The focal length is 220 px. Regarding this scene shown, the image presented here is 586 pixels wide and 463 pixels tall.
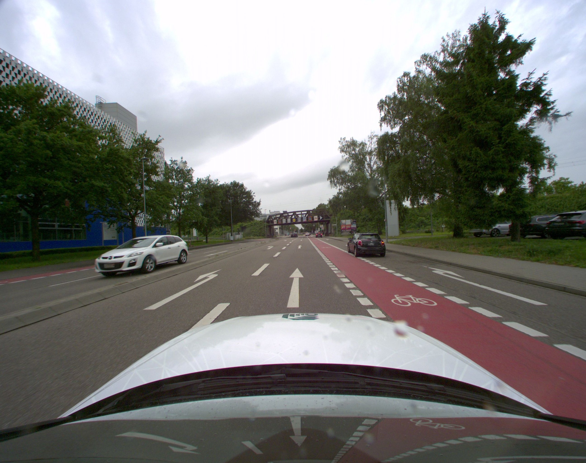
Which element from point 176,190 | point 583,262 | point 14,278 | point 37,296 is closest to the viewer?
point 37,296

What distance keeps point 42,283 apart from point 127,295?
6.46 metres

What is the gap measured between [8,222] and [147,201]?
1055 centimetres

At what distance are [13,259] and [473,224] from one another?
37927 millimetres

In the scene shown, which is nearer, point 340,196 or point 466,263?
point 466,263

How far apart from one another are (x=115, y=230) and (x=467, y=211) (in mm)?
38548

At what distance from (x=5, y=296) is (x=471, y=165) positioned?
18.5 meters

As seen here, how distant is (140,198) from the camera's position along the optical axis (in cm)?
2728

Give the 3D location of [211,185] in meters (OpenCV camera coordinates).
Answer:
(-17.26, -8.88, 44.22)

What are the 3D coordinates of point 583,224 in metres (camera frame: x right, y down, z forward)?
(14.66, -0.31, 11.24)

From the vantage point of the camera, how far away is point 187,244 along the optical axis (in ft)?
41.7

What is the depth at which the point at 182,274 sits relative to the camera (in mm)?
8553

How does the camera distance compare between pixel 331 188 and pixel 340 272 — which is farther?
pixel 331 188

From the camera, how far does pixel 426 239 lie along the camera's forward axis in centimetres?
1871

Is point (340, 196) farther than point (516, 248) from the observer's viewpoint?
Yes

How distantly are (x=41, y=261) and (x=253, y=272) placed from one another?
21309 mm

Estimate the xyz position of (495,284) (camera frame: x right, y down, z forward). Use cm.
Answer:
(539, 147, 597)

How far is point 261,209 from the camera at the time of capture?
5852 cm

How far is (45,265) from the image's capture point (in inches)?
582

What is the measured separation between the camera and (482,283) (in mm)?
6122

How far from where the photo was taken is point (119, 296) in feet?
18.6

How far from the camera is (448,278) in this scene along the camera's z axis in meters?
6.80

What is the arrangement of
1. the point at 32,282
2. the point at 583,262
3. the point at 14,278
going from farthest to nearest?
the point at 14,278
the point at 32,282
the point at 583,262
